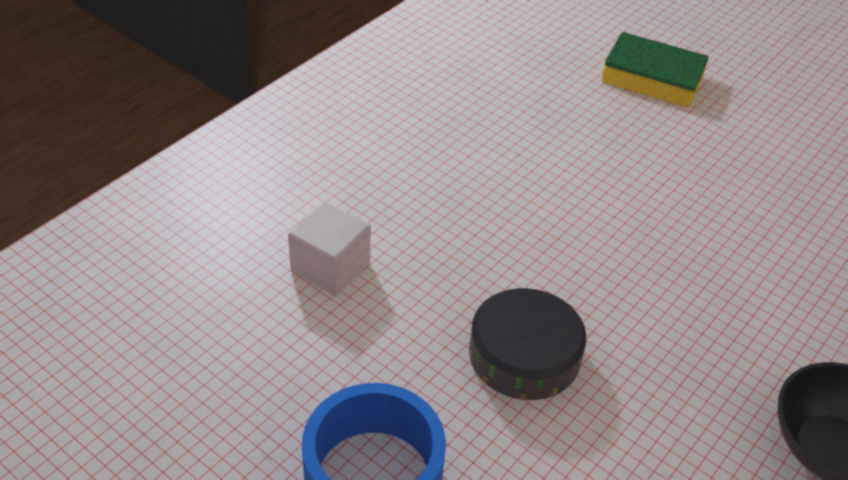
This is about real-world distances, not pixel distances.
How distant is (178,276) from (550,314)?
297mm

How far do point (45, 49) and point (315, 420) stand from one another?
1802 mm

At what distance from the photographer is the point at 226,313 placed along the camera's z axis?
0.766 metres

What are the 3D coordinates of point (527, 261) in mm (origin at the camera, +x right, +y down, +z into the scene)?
(86, 18, 820)

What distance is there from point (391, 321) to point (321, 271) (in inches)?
2.65

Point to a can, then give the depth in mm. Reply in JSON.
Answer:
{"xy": [527, 343], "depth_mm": 715}

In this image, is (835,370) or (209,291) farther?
(209,291)

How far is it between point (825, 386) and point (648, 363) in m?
0.127

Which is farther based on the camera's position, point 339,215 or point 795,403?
point 339,215

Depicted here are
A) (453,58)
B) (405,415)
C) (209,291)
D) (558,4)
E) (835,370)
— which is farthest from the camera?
(558,4)

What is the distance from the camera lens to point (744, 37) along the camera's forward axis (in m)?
1.066

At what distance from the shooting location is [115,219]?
2.728 ft

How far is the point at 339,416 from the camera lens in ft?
2.188

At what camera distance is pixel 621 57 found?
0.983m

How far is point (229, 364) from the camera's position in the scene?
732 mm

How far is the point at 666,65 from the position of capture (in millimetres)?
977

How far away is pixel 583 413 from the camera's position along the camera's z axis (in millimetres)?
716

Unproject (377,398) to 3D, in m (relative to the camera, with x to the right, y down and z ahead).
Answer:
(-0.031, 0.107, 0.667)
